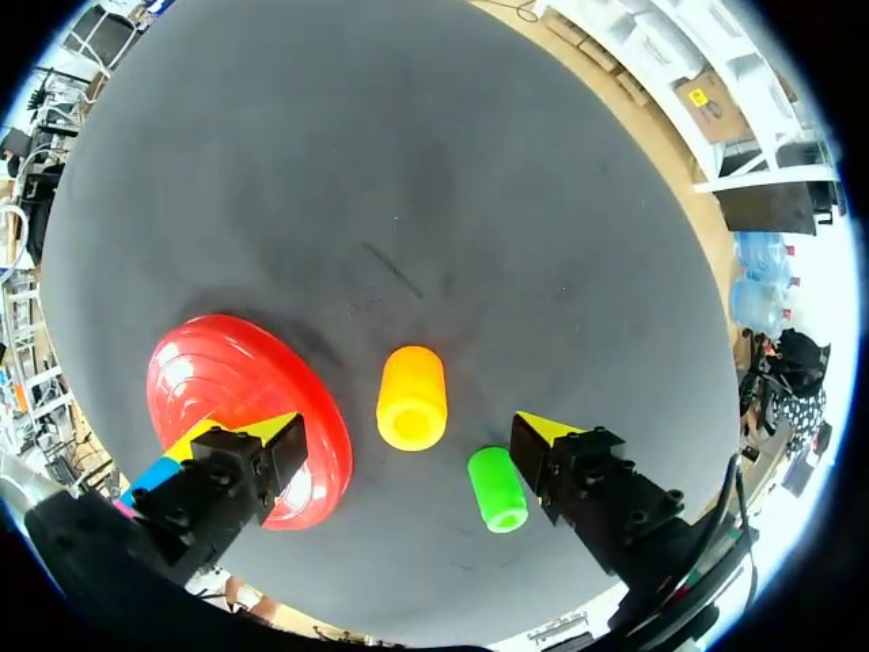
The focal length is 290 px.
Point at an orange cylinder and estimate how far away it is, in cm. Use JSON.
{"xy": [412, 401], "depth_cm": 10.3}
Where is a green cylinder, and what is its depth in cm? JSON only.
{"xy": [496, 482], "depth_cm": 13.4}
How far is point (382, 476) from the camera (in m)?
0.17
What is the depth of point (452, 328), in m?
0.15
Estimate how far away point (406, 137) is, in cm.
13.0
